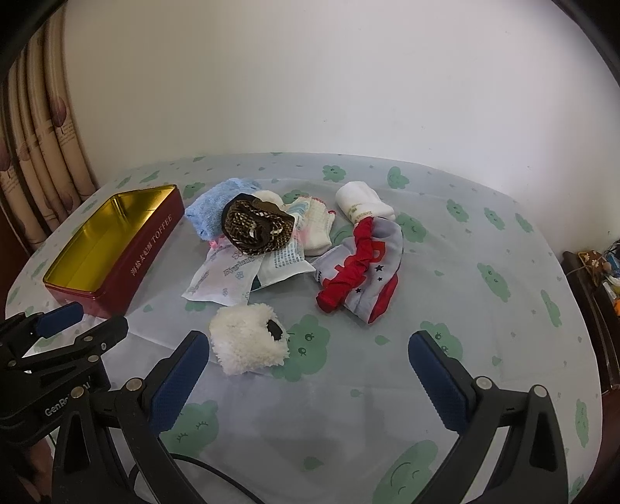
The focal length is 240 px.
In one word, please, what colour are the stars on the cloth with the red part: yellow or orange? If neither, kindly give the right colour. Black
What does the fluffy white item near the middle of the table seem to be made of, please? It seems to be made of soft, fuzzy fabric.
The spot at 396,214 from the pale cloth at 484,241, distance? approx. 15.0 cm
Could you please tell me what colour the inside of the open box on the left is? Shiny gold
